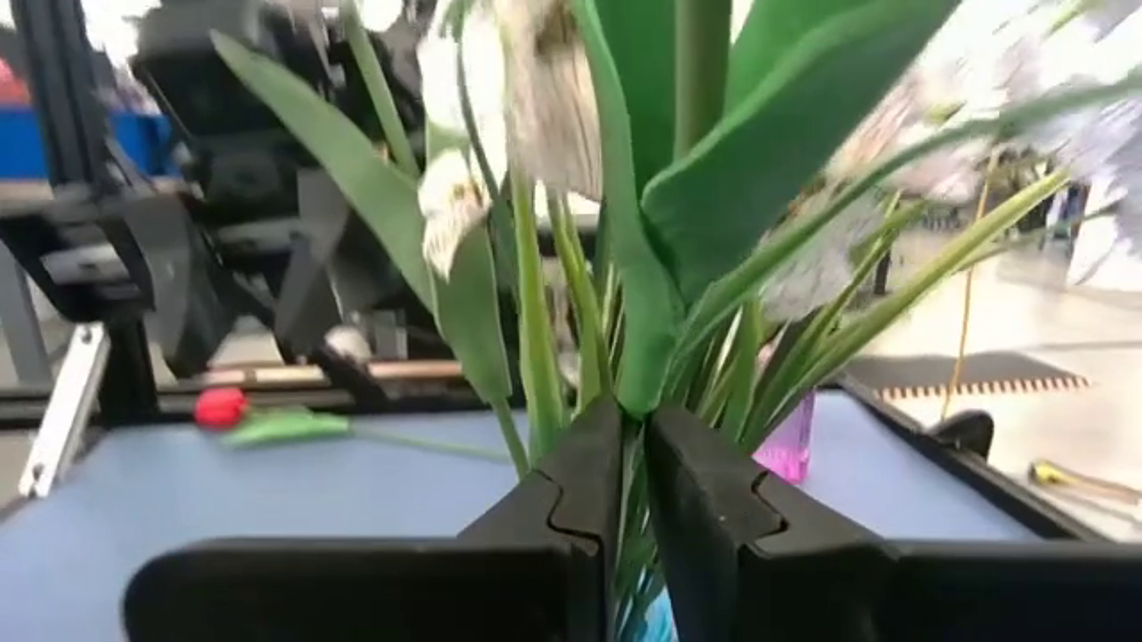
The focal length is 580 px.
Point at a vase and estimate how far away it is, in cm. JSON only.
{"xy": [782, 453], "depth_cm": 46.9}
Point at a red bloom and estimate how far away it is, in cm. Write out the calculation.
Location: (220, 407)
Edges: (195, 409), (247, 409)
Span in the image = 247 - 195 = 52 px
True span: about 4.5 cm
Distance from the camera = focal length * true span / span in the image = 580 * 4.5 / 52 = 50.2 cm
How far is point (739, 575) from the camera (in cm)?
6.2
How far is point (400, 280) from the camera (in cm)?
25.3
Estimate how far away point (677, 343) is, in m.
0.100
